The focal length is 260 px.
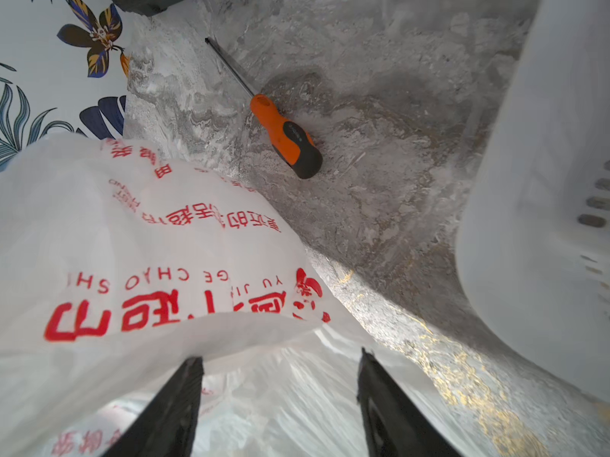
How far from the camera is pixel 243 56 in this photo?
0.300m

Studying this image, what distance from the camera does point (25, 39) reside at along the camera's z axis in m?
0.388

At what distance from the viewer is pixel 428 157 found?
0.204m

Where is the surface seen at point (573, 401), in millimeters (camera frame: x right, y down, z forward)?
(160, 97, 172)

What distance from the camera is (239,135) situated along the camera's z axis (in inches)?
12.22

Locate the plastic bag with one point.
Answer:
(93, 238)

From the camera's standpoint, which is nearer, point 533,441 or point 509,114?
point 509,114

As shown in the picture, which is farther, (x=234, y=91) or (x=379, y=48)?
(x=234, y=91)

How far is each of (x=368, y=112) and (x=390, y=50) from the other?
4.6cm

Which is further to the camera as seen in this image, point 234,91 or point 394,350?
point 234,91

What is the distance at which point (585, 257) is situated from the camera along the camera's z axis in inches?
6.50

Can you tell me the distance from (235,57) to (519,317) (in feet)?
1.142

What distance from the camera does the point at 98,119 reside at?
1.647ft

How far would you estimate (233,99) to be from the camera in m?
0.312

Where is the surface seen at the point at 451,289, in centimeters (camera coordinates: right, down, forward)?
(10.7, 4.2, 20.1)

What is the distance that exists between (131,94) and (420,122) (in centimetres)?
53.1

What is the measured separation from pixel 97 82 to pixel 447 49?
623 mm

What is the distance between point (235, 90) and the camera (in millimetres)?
311
